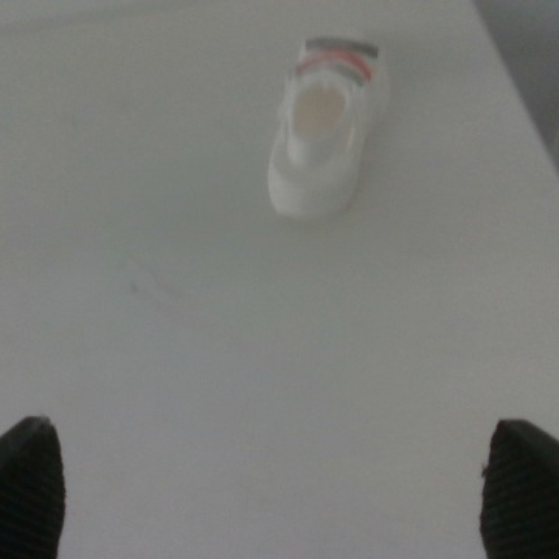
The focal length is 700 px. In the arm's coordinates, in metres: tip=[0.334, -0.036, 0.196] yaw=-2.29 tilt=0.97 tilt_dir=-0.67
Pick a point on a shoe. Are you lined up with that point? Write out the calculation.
Shoe: pixel (326, 132)
Going straight down, the gripper lands: below the picture
Error right in the picture ≈ 0.031 m
Error up in the picture ≈ 0.233 m
Picture right, in the arm's axes = (cos(yaw), sin(yaw)) = (cos(-2.29), sin(-2.29)) = (-0.659, -0.752)
Picture up, in the arm's axes = (-sin(yaw), cos(yaw)) = (0.752, -0.659)
Move = error right * picture right + error up * picture up = 0.031 * (-0.659, -0.752) + 0.233 * (0.752, -0.659) = (0.155, -0.177) m
Goal = tip + move = (0.334, -0.036) + (0.155, -0.177) = (0.489, -0.213) m
Distance to move = sqrt(0.155^2 + (-0.177)^2) = 0.235 m
Lined up (within 0.02 m)? 0.235 >= 0.02, so no
